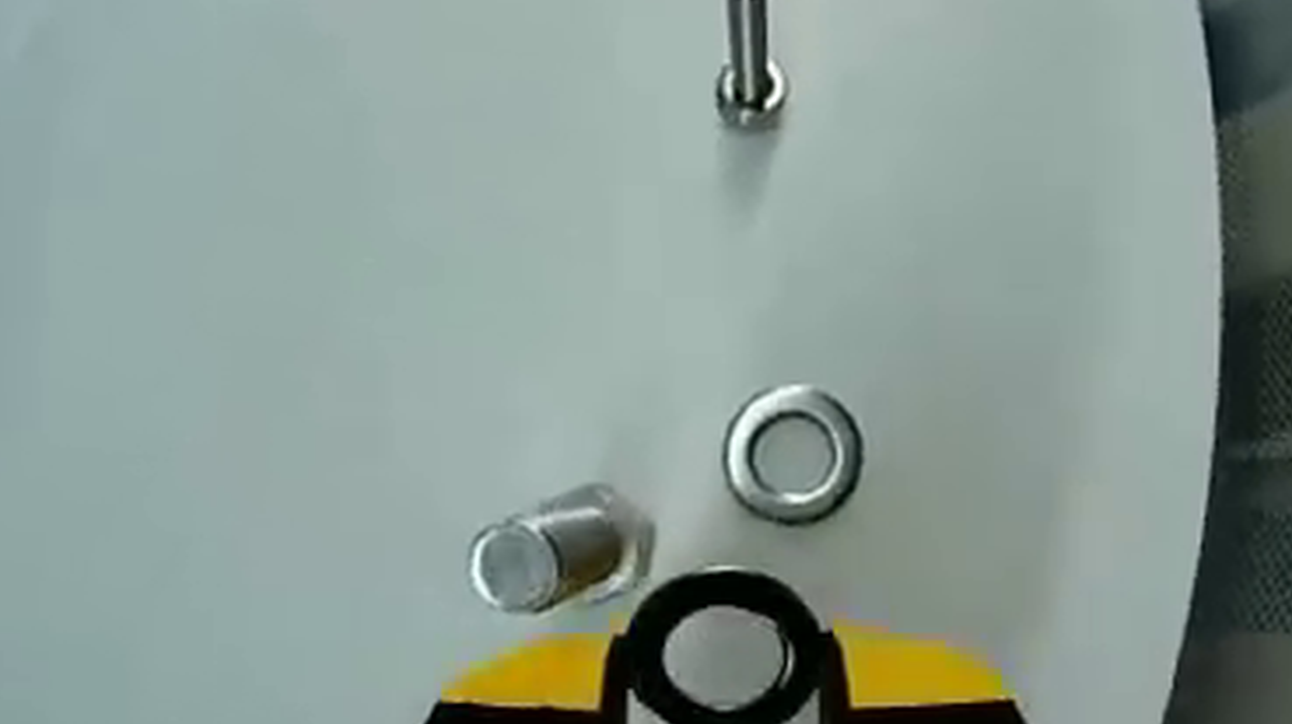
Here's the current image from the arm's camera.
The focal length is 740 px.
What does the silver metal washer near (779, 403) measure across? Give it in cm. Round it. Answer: My estimate is 4 centimeters.
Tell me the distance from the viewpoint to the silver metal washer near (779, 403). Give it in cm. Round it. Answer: About 20 centimeters from the camera.
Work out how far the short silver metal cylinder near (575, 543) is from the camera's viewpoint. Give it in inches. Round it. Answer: The short silver metal cylinder near (575, 543) sits about 6 inches away.
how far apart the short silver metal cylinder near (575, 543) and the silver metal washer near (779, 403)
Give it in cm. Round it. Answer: Somewhere around 8 centimeters.
